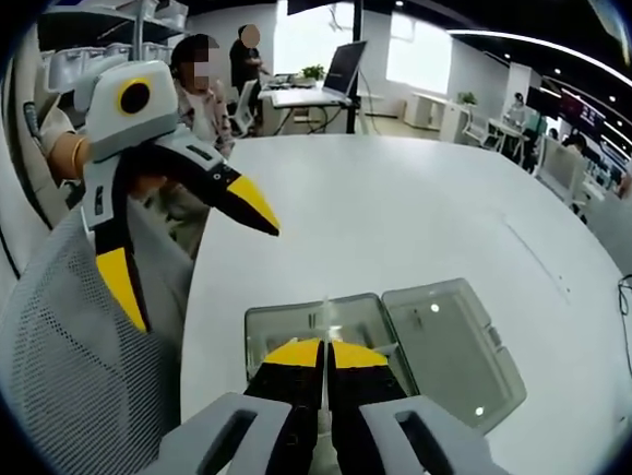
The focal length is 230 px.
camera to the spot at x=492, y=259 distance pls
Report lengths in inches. 11.2 in.
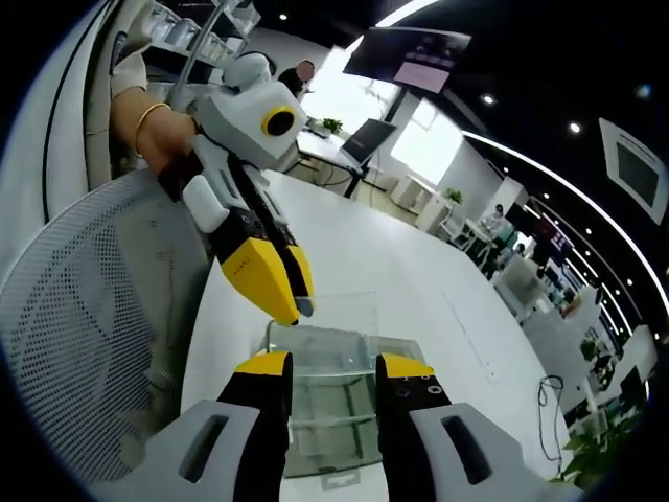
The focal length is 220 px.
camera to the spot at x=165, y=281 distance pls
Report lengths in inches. 7.6 in.
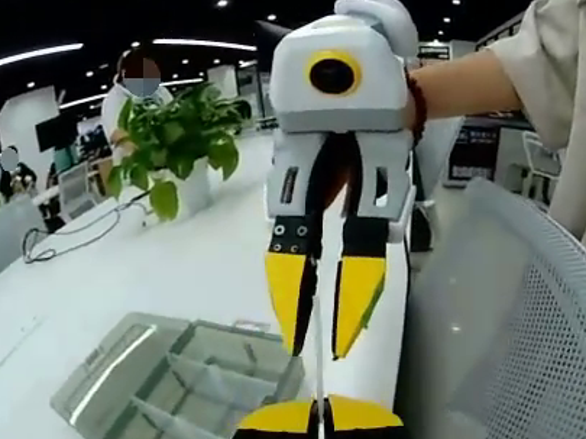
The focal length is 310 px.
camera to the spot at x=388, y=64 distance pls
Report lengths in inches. 5.3 in.
